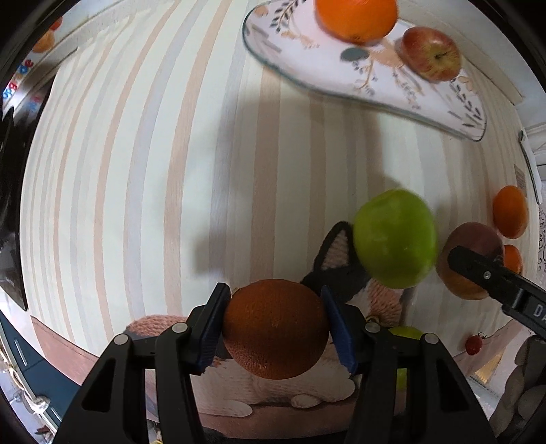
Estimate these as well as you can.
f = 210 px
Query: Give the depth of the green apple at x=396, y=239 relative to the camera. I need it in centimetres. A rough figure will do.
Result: ~10 cm
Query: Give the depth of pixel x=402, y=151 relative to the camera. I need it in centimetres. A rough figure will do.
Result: ~14 cm
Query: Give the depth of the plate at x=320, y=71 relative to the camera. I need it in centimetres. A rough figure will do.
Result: ~13 cm
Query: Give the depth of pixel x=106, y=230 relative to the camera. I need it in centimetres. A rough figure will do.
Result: ~13 cm
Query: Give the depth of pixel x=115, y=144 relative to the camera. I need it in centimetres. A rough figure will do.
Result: ~13 cm
